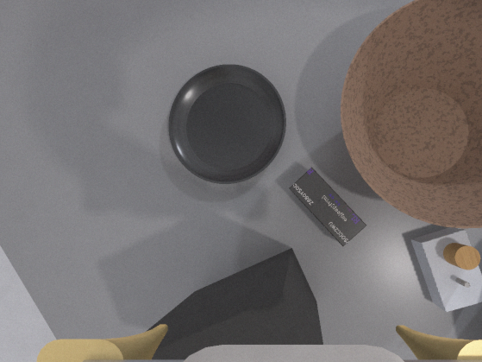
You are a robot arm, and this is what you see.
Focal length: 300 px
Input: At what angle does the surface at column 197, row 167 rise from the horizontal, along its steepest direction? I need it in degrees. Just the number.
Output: 33
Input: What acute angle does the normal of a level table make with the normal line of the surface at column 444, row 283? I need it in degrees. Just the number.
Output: 0
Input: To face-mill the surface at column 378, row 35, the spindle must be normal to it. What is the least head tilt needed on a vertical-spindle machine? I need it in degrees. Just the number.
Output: 70
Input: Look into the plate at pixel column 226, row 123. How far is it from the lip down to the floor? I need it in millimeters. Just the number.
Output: 10
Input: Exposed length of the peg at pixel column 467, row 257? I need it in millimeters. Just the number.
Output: 24
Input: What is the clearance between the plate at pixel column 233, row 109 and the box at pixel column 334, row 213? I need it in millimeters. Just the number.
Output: 37
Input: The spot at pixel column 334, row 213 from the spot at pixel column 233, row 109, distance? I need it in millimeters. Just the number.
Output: 174
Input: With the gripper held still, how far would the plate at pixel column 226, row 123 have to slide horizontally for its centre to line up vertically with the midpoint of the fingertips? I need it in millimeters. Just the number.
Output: 172
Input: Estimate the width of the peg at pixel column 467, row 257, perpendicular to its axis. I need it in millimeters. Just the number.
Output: 23
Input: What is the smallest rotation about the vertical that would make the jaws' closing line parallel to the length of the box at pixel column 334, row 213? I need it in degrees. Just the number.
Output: 47
